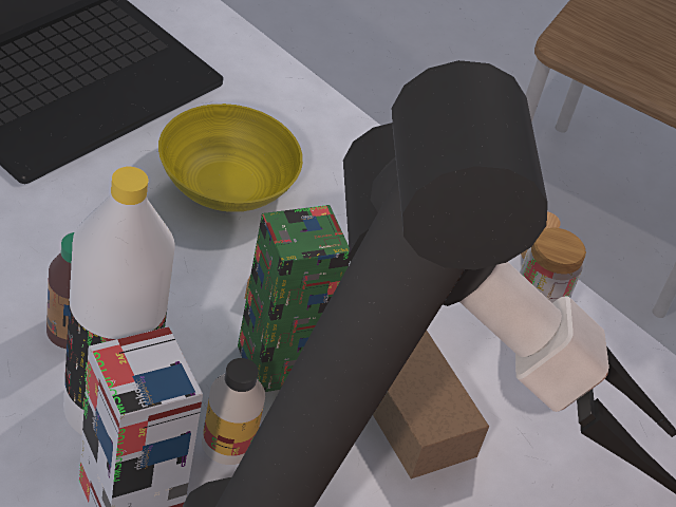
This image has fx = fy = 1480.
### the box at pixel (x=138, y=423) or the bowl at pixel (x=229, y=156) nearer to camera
box

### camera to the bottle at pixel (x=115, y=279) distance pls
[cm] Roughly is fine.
127

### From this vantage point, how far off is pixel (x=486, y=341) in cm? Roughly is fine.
160

